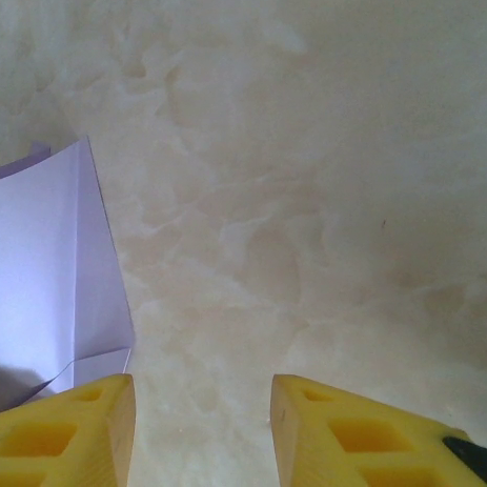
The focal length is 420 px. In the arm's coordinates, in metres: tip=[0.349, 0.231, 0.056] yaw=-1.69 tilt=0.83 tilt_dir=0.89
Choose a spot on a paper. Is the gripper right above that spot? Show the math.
Paper: pixel (45, 300)
Spot straight below the gripper: (302, 348)
Gap right in the image ≈ -0.124 m
Gap up in the image ≈ 0.001 m
Image right, in the arm's axes = (cos(yaw), sin(yaw)) = (cos(-1.69), sin(-1.69)) = (-0.119, -0.993)
Image up, in the arm's axes = (-sin(yaw), cos(yaw)) = (0.993, -0.119)
Move = gap right × image right + gap up × image up = -0.124 × (-0.119, -0.993) + 0.001 × (0.993, -0.119) = (0.016, 0.123) m
Goal = tip + move = (0.349, 0.231) + (0.016, 0.123) = (0.365, 0.354) m
Distance to move = √(0.016² + 0.123²) = 0.124 m
Lined up (within 0.02 m)? 0.124 ≥ 0.02, so no
